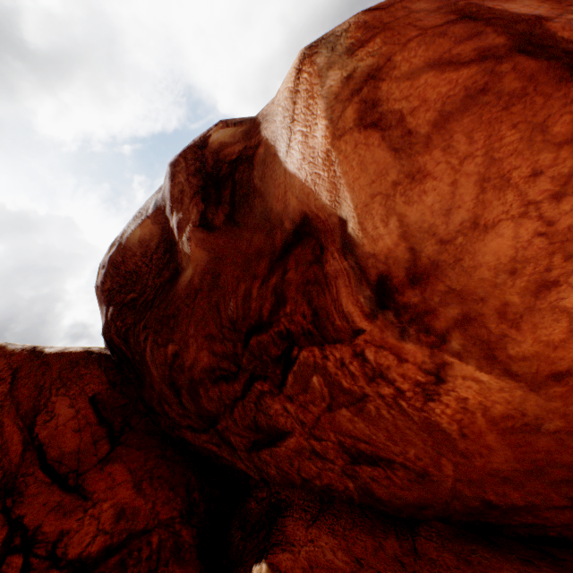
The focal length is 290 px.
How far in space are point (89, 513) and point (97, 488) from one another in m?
0.67

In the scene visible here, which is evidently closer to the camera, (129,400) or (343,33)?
(343,33)

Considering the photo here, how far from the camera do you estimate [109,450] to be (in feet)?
30.2

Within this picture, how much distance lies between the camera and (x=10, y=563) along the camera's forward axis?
620 cm

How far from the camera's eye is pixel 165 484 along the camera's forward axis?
906cm

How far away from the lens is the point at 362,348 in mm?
4883

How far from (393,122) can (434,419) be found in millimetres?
4594

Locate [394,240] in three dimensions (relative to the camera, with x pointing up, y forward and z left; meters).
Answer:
(0.67, 4.19, -1.58)

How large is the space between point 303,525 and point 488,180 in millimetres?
7304

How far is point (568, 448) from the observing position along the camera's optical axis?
4.20 m

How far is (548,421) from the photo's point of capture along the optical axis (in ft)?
13.3

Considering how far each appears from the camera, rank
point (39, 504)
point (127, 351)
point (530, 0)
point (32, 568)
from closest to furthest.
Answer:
point (530, 0) < point (32, 568) < point (39, 504) < point (127, 351)

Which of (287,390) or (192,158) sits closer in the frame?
(287,390)

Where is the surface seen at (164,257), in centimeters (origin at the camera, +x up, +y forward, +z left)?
(101, 993, 424)

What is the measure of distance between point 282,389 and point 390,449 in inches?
92.1

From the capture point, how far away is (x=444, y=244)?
150 inches

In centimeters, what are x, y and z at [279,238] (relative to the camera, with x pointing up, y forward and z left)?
(107, 637, 15)

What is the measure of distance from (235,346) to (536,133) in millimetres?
6134

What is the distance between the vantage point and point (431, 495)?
575 centimetres

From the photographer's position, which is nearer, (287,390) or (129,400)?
(287,390)

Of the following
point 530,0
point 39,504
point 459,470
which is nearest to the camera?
point 530,0

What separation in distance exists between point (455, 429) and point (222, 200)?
697 cm

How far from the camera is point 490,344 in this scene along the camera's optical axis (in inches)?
151
